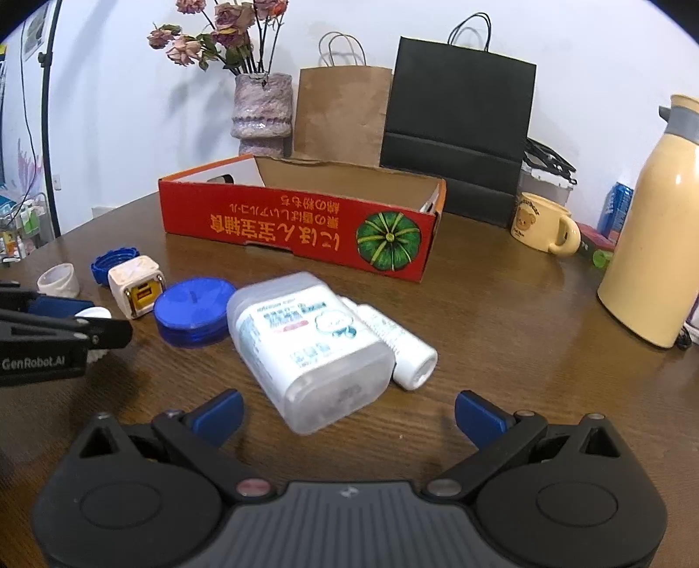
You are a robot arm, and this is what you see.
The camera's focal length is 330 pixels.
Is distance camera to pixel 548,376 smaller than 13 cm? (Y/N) N
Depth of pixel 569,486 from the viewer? Roughly 4.8 cm
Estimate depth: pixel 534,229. Roughly 45.6 cm
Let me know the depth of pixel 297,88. Roughly 61.8 cm
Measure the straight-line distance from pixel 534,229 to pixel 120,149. Roughly 125.2 cm
